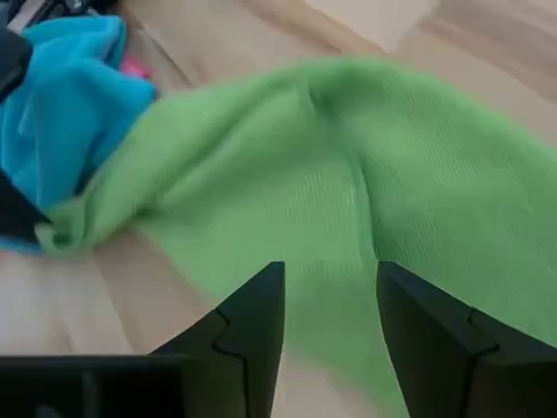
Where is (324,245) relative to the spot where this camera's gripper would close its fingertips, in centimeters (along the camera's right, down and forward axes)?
(0.6, 0.0, 8.1)

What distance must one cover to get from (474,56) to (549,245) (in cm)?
10.0

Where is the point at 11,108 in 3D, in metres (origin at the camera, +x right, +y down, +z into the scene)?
(-0.214, -0.081, 0.315)

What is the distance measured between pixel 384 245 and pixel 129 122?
0.715 ft

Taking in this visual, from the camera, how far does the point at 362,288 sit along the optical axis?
17.5 centimetres

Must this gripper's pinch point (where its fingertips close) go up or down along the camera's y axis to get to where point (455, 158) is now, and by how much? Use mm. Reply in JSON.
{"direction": "up", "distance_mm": 42}

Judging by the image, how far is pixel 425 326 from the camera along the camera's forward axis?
0.074m

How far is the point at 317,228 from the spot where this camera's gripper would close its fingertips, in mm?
87

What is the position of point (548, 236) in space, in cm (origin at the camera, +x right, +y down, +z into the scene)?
(10.8, 1.1, 14.3)

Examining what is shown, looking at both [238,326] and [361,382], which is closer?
[238,326]

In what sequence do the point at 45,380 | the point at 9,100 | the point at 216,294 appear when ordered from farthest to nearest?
the point at 9,100
the point at 216,294
the point at 45,380

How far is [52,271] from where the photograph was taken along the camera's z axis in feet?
0.999

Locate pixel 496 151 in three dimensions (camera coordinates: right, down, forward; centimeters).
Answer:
(9.6, -2.5, 16.0)

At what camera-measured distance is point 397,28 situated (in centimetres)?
21.1

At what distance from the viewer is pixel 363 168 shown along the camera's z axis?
0.191 metres

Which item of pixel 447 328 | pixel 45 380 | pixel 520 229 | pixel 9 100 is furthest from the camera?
pixel 9 100

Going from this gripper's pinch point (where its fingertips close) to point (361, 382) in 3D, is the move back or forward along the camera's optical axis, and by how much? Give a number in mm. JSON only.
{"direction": "forward", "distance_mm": 55}

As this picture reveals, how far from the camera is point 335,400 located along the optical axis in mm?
167

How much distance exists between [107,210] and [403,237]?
7.16 inches

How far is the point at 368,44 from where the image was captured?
0.218 m

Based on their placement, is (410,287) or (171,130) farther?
(171,130)

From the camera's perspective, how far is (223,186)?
0.226 m

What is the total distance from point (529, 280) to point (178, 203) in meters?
0.191

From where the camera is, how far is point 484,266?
0.499 feet

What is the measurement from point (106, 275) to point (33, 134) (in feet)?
0.398

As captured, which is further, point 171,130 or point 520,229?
point 171,130

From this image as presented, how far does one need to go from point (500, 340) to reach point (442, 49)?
0.176 m
